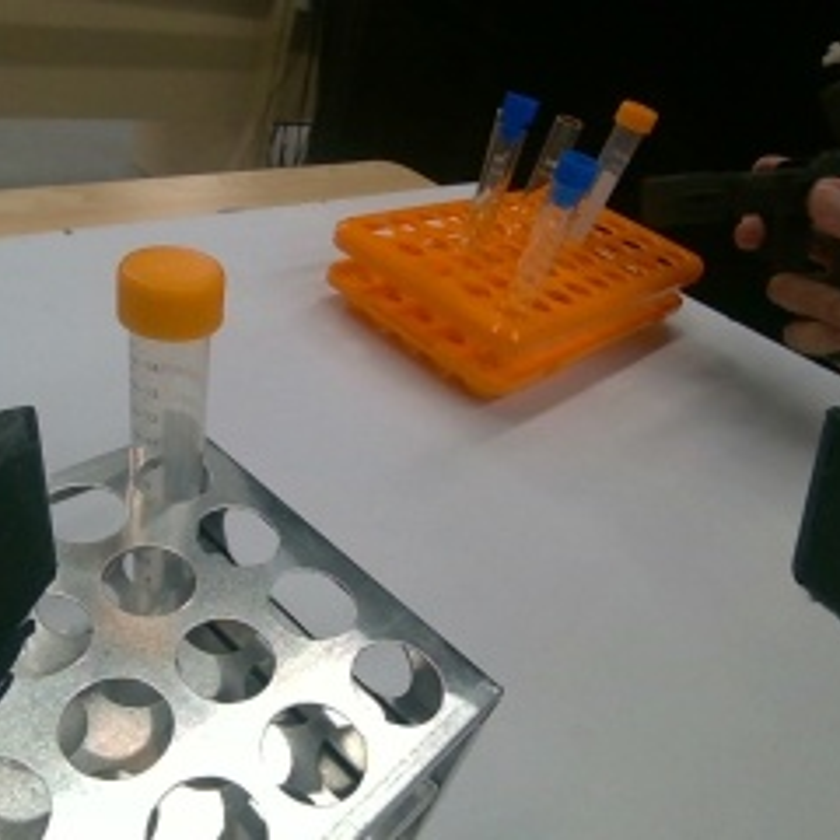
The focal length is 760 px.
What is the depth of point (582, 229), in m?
0.47
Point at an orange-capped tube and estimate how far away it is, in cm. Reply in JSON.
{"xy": [169, 278], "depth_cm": 14.5}
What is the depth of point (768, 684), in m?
0.28
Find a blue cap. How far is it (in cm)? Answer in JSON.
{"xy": [575, 166], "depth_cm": 31.0}
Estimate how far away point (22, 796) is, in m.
0.11
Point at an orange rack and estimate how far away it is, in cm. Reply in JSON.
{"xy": [421, 278], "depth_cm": 37.5}
